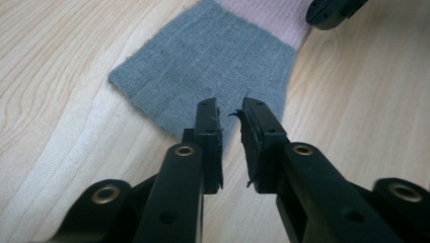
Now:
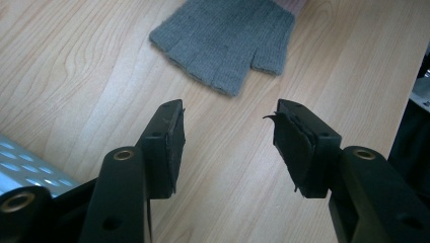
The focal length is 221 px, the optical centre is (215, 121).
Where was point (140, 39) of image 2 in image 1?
[98, 80]
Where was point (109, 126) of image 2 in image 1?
[45, 202]
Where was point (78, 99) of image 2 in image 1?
[4, 165]
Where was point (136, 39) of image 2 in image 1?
[93, 80]
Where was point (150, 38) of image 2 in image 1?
[109, 80]
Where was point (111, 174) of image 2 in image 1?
on the gripper
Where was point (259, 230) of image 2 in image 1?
out of view
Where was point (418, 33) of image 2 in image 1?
out of view
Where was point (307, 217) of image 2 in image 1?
out of view
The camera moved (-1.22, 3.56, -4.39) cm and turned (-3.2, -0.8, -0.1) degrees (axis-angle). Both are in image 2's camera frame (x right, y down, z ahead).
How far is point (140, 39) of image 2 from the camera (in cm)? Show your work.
In image 1: (98, 80)
Lens distortion: small
Without the rotation = (98, 80) rotated by (3.2, 0.8, 0.1) degrees = (101, 67)
Parallax in x = 101 - 140 = -39 px
Pixels from centre = 101 - 215 = -114 px
Depth = (focal length * move right - pixels from centre * move ahead) / parallax = (221 * (-1.22) - (-114) * (-4.39)) / (-39) = (-269.62 - 500.46) / (-39) = -770.08 / (-39) = 19.7 cm
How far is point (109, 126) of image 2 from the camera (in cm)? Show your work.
In image 1: (45, 202)
Lens distortion: small
Without the rotation = (45, 202) rotated by (3.2, 0.8, 0.1) degrees = (53, 187)
Parallax in y = 187 - 126 = 61 px
Pixels from centre = 187 - 121 = 66 px
Depth = (focal length * move down - pixels from centre * move ahead) / parallax = (221 * 3.56 - 66 * (-4.39)) / 61 = (786.76 - (-289.74)) / 61 = 1076.5 / 61 = 17.6 cm
